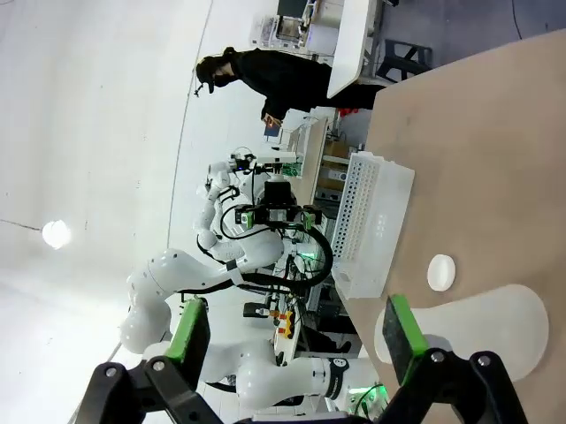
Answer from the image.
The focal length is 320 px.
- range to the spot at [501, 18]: 1199 mm
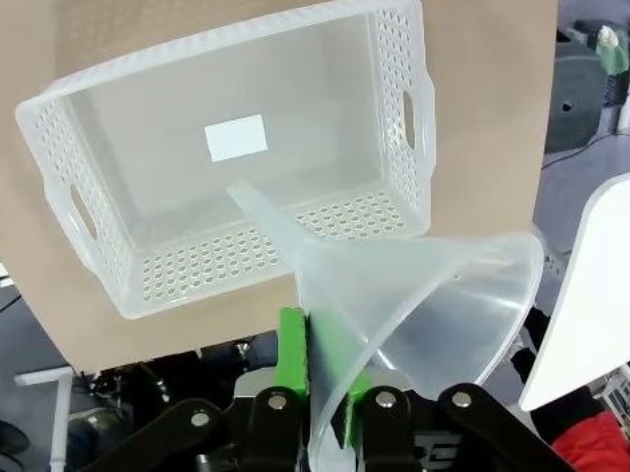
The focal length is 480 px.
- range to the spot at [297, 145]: 430 mm
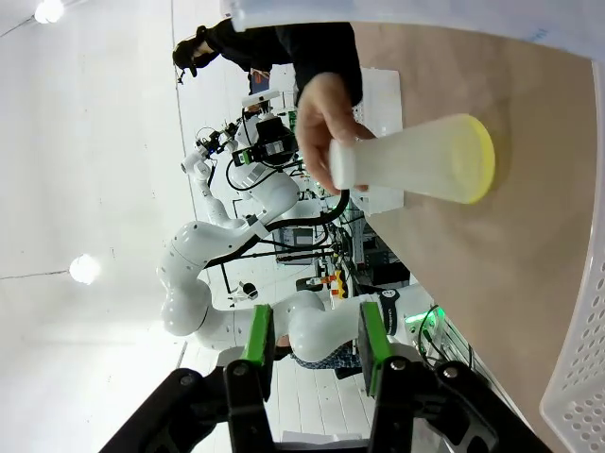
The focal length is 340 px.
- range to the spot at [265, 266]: 4295 mm
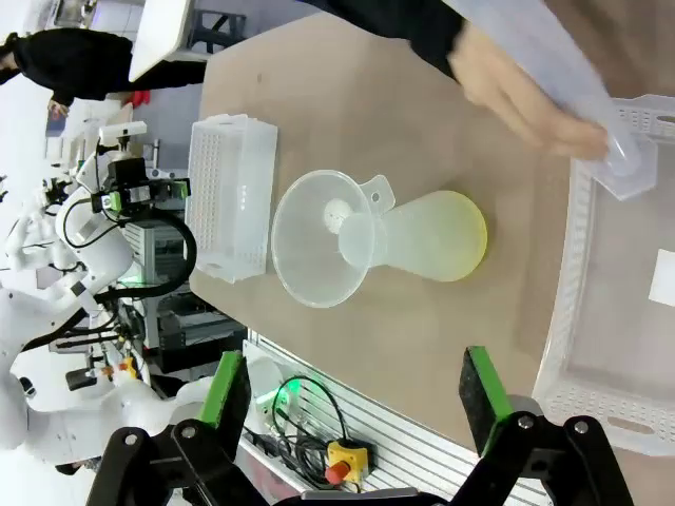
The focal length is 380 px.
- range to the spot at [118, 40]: 1461 mm
